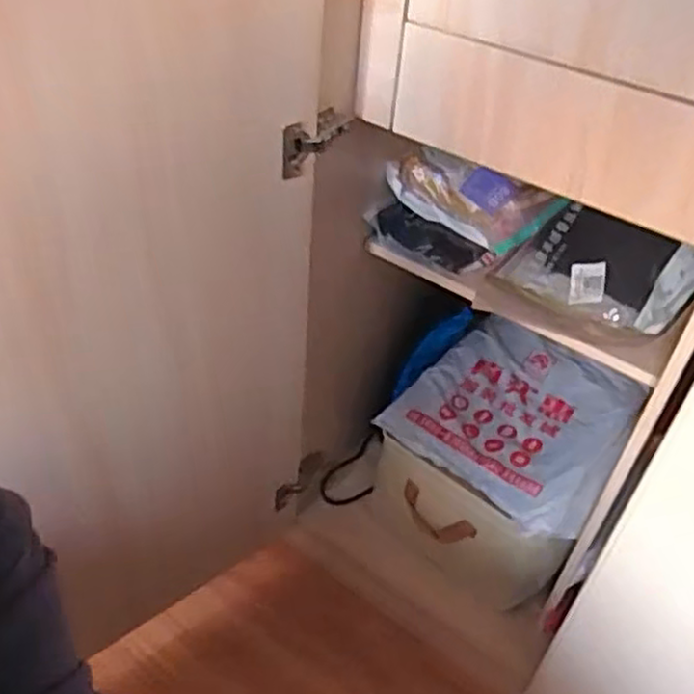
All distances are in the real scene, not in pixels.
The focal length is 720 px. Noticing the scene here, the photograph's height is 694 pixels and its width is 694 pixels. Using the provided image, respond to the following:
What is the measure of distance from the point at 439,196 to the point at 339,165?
0.140 meters

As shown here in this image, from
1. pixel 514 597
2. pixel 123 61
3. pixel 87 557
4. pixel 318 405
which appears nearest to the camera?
pixel 123 61

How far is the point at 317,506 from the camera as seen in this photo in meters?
1.168

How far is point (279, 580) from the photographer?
45.28 inches

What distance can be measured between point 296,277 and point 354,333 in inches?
13.10

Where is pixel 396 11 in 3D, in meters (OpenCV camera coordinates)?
(0.050, -0.335, 0.714)

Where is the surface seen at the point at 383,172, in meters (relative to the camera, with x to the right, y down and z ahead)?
(0.045, -0.219, 0.897)

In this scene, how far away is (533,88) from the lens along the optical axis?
65.6 cm

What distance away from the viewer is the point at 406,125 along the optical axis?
76.1cm

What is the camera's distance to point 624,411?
101.4cm

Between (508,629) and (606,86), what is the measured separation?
781 mm

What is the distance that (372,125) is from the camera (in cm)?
80.0

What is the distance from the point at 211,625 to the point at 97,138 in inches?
31.76

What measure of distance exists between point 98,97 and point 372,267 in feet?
1.757

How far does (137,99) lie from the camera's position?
0.574 meters

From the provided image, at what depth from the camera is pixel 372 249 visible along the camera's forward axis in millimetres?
935

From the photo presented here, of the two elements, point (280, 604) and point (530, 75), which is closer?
point (530, 75)

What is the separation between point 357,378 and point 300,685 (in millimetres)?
483

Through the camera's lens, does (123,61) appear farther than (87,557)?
No

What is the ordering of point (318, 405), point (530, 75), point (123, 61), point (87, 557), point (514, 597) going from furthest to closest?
point (318, 405), point (514, 597), point (87, 557), point (530, 75), point (123, 61)

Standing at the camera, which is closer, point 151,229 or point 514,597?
point 151,229

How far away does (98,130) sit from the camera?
0.600 m

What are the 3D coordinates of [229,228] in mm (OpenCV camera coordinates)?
(-120, -121, 734)
